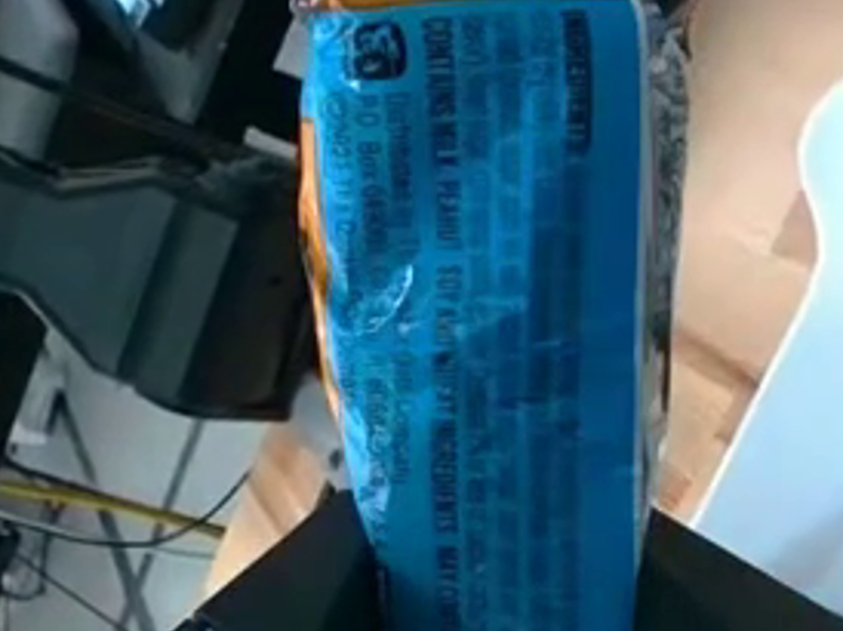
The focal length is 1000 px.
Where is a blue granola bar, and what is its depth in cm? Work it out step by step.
Pixel: (487, 260)
Opposite edges: (327, 365), (661, 387)
Size in the image = √((661 − 327)² + (387 − 365)²) = 335 px
Actual size ≈ 2.8 cm
Distance = focal length × actual size ÷ size in the image = 1000 × 2.8 ÷ 335 = 8.4 cm
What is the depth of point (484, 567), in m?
0.086
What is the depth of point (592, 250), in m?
0.079
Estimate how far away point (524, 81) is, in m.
0.076
